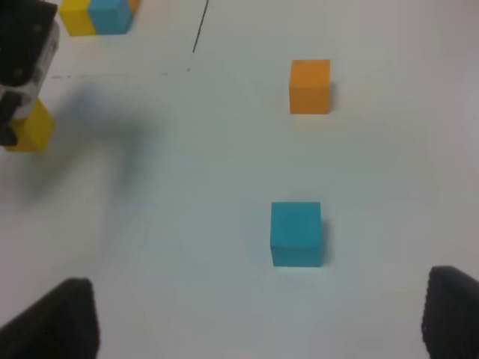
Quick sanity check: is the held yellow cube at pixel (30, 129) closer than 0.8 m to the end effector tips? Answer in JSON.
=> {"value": true}
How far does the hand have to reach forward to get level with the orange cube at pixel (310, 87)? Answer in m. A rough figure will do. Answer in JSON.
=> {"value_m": 0.36}
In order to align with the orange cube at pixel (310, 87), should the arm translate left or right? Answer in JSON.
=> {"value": "right"}
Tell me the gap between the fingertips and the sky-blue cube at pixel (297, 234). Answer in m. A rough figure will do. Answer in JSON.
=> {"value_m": 0.24}
